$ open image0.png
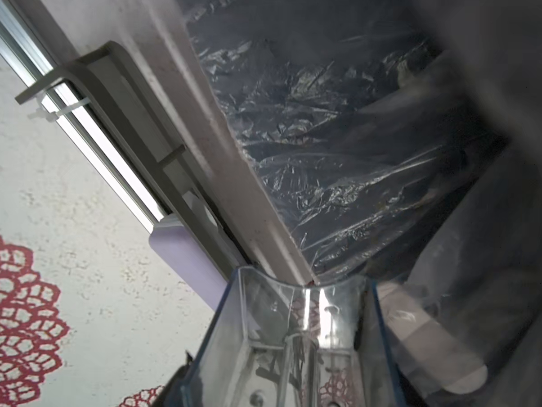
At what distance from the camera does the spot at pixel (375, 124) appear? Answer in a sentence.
The range from the camera to the spot at pixel (375, 124) is 196 millimetres.

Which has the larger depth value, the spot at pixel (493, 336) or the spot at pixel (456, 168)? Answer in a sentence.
Of the spot at pixel (493, 336) and the spot at pixel (456, 168), the one sitting further away is the spot at pixel (456, 168).

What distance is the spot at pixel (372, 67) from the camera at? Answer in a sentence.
From the viewpoint of this photo, the spot at pixel (372, 67) is 190 millimetres away.

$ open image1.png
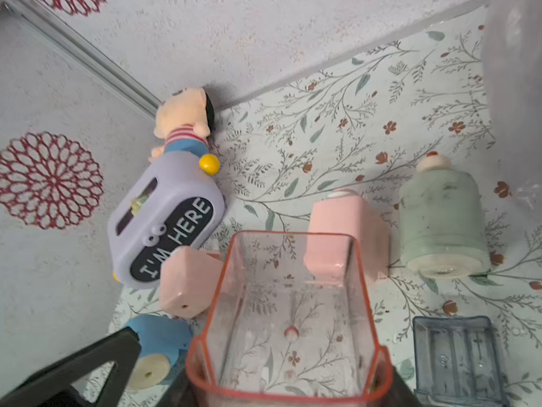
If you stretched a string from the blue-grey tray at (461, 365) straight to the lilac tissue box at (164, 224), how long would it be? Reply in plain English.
Straight-line distance, the blue-grey tray at (461, 365) to the lilac tissue box at (164, 224): 382 millimetres.

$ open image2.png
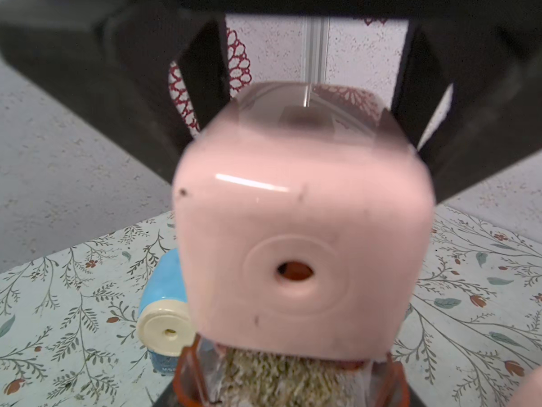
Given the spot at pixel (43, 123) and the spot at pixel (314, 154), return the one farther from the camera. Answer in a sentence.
Given the spot at pixel (43, 123) and the spot at pixel (314, 154), the farther one from the lens is the spot at pixel (43, 123).

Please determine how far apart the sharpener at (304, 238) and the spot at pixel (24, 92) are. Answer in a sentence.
The distance from the sharpener at (304, 238) to the spot at pixel (24, 92) is 468 millimetres.

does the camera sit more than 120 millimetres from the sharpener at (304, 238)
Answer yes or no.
no

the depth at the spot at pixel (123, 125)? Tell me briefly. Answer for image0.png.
The spot at pixel (123, 125) sits 235 millimetres from the camera.

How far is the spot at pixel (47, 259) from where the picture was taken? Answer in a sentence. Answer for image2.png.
The distance from the camera to the spot at pixel (47, 259) is 388 millimetres.

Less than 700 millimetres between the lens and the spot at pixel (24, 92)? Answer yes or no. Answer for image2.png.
yes

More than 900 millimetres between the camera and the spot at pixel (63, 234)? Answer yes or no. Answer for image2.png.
no

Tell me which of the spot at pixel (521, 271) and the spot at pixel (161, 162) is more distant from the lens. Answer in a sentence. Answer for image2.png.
Comparing the spot at pixel (521, 271) with the spot at pixel (161, 162), the object at greater depth is the spot at pixel (521, 271).

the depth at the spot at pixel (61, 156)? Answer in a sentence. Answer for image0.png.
The spot at pixel (61, 156) appears at a camera distance of 341 millimetres.

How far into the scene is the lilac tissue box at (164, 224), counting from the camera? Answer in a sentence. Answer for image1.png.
The estimated depth of the lilac tissue box at (164, 224) from the camera is 442 millimetres.

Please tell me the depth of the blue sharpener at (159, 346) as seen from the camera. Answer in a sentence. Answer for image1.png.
The blue sharpener at (159, 346) lies at roughly 370 millimetres from the camera.

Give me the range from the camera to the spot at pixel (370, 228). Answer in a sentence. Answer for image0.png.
The spot at pixel (370, 228) appears at a camera distance of 206 millimetres.

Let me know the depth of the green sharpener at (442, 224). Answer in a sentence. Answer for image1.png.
The estimated depth of the green sharpener at (442, 224) from the camera is 195 millimetres.

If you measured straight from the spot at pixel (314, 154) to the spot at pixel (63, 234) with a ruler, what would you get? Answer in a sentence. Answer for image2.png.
The actual distance between the spot at pixel (314, 154) and the spot at pixel (63, 234) is close to 517 millimetres.

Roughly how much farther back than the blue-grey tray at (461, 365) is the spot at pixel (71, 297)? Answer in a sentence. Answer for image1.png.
The front-to-back separation from the blue-grey tray at (461, 365) back to the spot at pixel (71, 297) is 375 millimetres.

